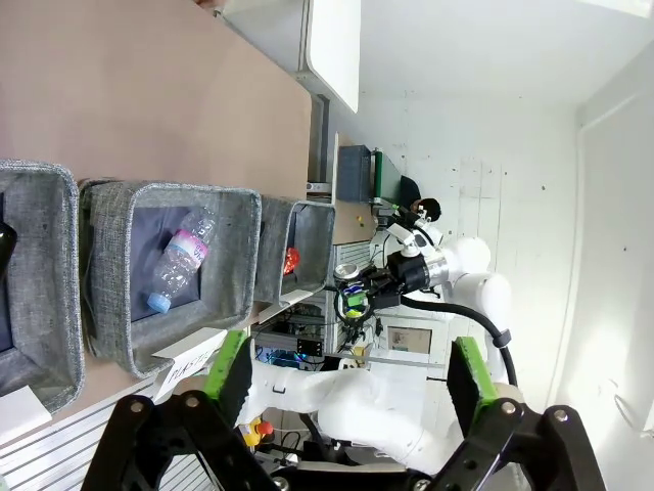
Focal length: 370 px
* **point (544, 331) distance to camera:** 3.0 meters
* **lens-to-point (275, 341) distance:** 2.2 meters
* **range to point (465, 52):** 2.3 meters
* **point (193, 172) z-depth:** 0.6 meters
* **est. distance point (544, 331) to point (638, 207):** 1.6 meters
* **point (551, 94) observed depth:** 2.6 meters
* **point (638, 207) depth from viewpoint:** 1.9 meters
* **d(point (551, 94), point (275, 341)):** 3.0 meters
